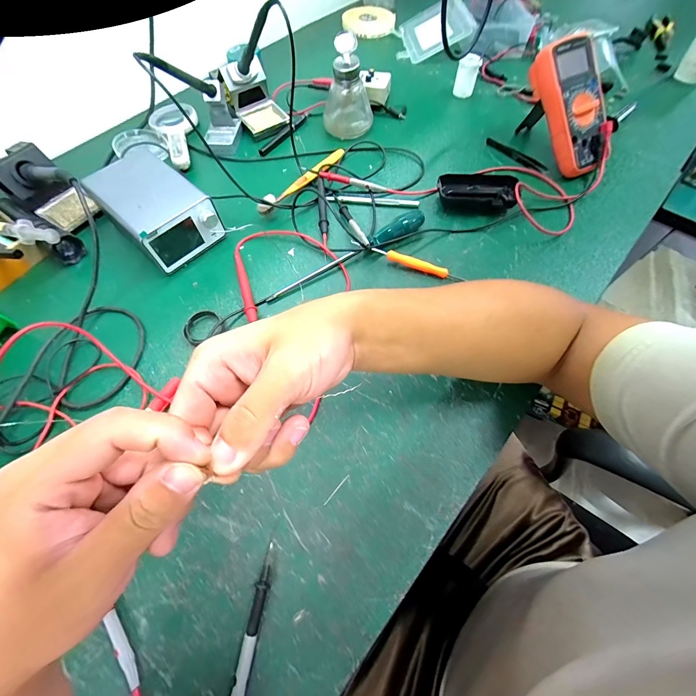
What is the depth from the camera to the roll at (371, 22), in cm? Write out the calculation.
Edges: (341, 21), (395, 21)
Real size across the line of sight ≈ 12.0 cm
Apparent size = 395 - 341 = 54 px
Focal length ≈ 330 px
Distance = focal length · real size / apparent size = 330 · 12.0 / 54 = 73.3 cm
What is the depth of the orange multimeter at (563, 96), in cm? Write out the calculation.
Edges: (557, 40), (583, 175)
Real size across the line of sight ≈ 19.8 cm
Apparent size = √((583 - 557)² + (175 - 40)²) = 137 px
Distance = focal length · real size / apparent size = 330 · 19.8 / 137 = 47.7 cm
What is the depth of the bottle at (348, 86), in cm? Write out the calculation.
Edges: (335, 36), (357, 138)
Real size across the line of sight ≈ 16.5 cm
Apparent size = √((357 - 335)² + (138 - 36)²) = 104 px
Distance = focal length · real size / apparent size = 330 · 16.5 / 104 = 52.4 cm
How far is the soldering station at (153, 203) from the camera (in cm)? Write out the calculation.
Edges: (115, 161), (204, 251)
Real size across the line of sight ≈ 16.8 cm
Apparent size = √((204 - 115)² + (251 - 161)²) = 127 px
Distance = focal length · real size / apparent size = 330 · 16.8 / 127 = 43.7 cm
